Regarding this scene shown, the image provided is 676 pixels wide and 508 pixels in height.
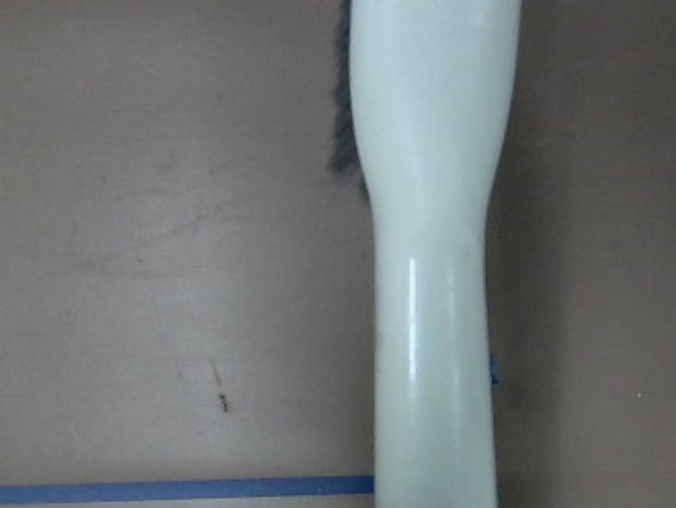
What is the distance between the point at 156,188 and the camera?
34.7 cm

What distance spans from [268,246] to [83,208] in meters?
0.086

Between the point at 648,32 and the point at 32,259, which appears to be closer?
the point at 648,32

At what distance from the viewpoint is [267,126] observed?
342 mm

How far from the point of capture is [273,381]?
1.170ft

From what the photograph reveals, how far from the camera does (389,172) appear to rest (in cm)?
15.4

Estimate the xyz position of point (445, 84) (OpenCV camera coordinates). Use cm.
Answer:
(2.2, -3.4, 15.1)

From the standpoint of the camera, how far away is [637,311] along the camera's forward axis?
34.7 cm

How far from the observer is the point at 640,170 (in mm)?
339

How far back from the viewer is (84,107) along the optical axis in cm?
34.3

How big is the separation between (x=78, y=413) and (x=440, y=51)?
28.2 centimetres

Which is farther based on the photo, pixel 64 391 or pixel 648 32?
pixel 64 391

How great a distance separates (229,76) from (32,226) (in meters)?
0.114

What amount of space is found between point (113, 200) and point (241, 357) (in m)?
0.094

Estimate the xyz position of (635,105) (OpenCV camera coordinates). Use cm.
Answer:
(13.7, -6.8, 33.5)

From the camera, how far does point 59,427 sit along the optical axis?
363 mm

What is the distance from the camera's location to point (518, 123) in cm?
33.8

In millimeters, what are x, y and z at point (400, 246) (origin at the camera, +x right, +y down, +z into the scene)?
(13, -1, 149)

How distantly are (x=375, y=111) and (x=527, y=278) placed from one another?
0.211 metres

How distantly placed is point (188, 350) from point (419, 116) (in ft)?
0.771

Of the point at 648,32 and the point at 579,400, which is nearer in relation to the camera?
the point at 648,32
